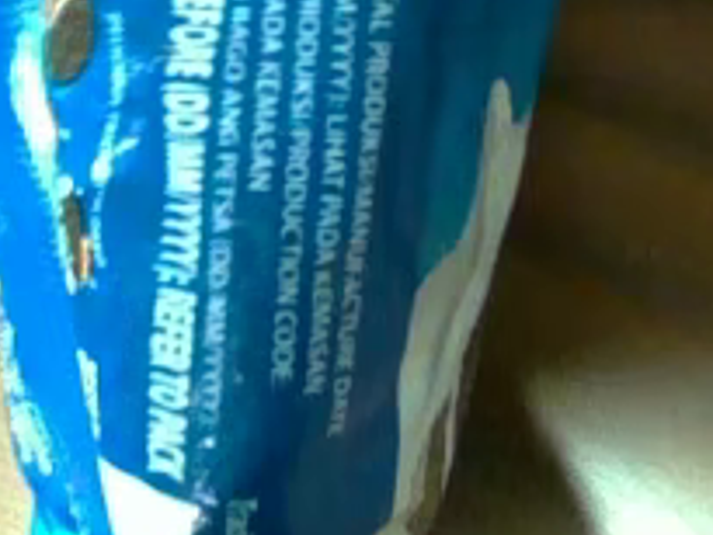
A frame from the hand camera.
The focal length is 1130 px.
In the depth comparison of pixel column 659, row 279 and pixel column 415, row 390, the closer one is pixel column 415, row 390.
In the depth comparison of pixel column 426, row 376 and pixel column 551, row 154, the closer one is pixel column 426, row 376.
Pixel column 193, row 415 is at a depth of 6.6 centimeters.
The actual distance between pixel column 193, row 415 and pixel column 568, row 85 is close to 4.9 centimeters.
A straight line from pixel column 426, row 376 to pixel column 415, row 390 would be 0.2 centimeters long.
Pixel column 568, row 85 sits 9.9 centimeters from the camera.
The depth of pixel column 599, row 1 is 9.6 centimeters.
